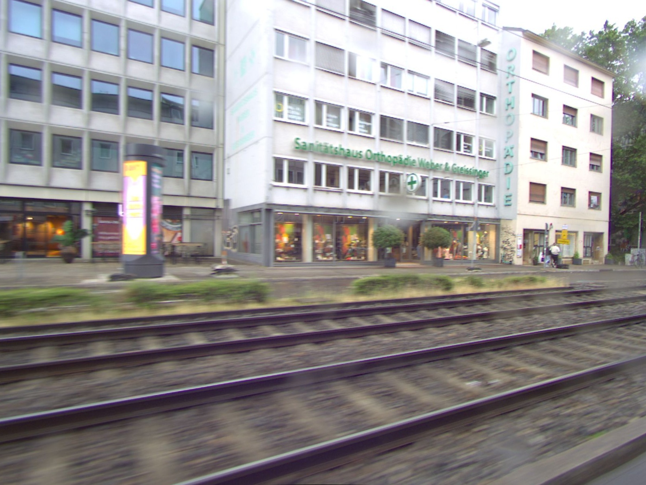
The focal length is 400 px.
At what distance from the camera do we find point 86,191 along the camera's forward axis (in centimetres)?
2287

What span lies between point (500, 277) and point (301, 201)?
467 inches

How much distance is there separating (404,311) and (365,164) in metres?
16.6

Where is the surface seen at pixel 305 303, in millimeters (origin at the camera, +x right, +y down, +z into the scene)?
(-385, 1288, 8684)

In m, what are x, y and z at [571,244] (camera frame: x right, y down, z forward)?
(21.33, 0.17, 34.21)

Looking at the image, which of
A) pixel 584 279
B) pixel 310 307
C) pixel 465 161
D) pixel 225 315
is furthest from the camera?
pixel 465 161

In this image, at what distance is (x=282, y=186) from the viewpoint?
21.4 metres

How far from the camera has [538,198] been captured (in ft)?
103

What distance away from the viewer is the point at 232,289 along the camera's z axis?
8549 mm

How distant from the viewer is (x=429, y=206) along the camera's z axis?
27025 millimetres

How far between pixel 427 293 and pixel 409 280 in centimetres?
70

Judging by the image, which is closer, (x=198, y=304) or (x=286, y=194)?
(x=198, y=304)

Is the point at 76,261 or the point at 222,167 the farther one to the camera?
the point at 222,167

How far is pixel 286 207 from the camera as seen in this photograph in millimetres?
21166

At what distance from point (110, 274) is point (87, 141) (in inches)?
515

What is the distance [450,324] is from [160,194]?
20.2 meters

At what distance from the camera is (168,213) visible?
2566 centimetres

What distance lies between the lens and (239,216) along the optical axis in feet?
95.4

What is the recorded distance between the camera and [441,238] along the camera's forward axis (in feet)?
83.2

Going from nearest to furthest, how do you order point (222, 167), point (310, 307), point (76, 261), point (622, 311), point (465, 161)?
1. point (310, 307)
2. point (622, 311)
3. point (76, 261)
4. point (222, 167)
5. point (465, 161)

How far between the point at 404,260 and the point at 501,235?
362 inches

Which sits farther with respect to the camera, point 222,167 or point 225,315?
point 222,167

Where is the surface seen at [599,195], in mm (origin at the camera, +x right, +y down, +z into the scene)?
(25083, -4076, 36184)
